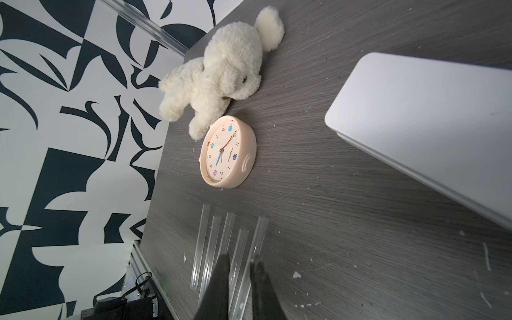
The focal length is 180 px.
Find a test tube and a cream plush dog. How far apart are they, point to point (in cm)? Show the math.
Test tube: pixel (205, 215), depth ≈ 36.8 cm
Cream plush dog: pixel (221, 77), depth ≈ 27.7 cm
Gap across the image ≈ 22.9 cm
Depth gap = 36.8 - 27.7 = 9.1 cm
Straight-line distance = √(gap across the image² + depth gap²) = √(22.9² + 9.1²) = 24.6 cm
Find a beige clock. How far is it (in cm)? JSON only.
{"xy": [228, 149], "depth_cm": 30.5}
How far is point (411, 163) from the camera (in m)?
0.122
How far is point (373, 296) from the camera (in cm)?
16.3
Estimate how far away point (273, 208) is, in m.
0.259
